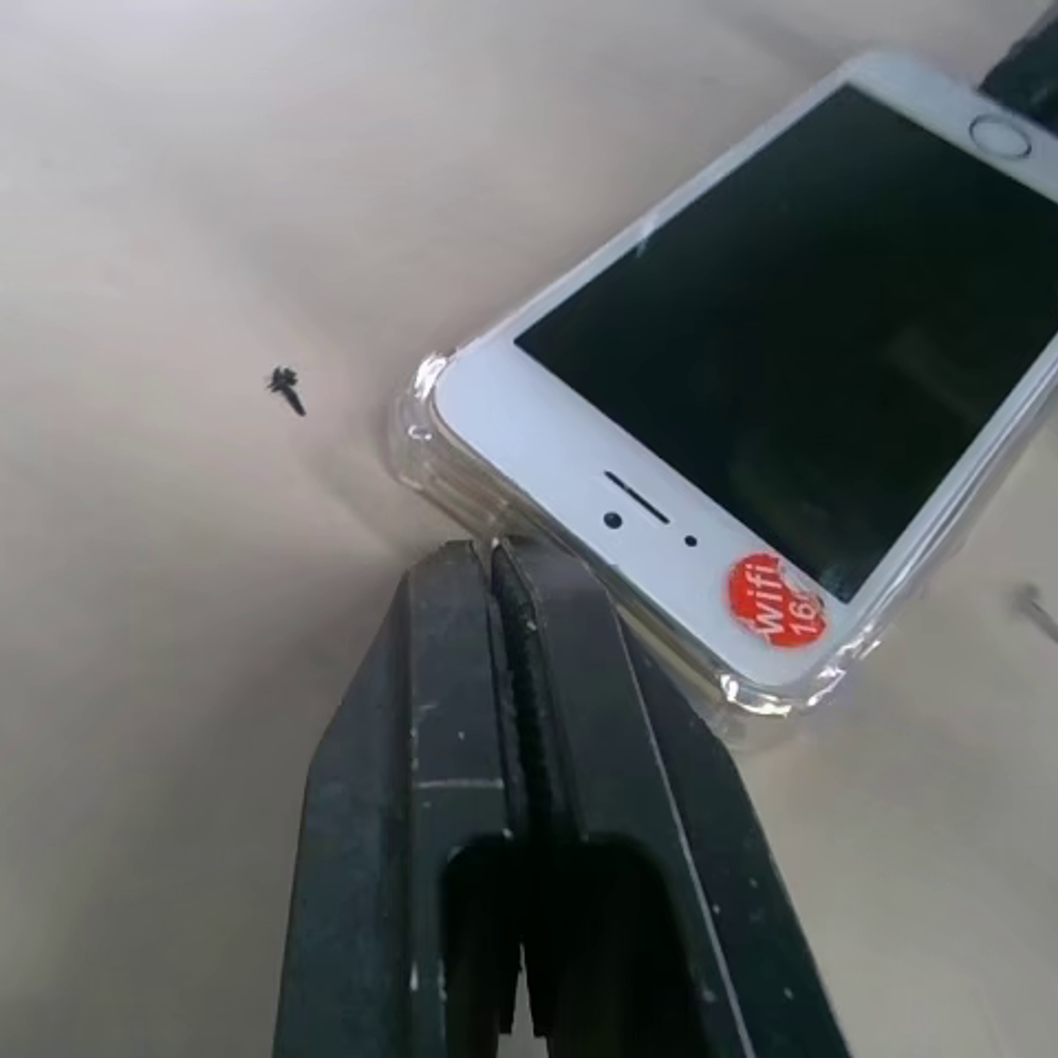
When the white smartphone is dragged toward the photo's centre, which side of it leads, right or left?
left
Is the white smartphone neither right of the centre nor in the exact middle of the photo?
no
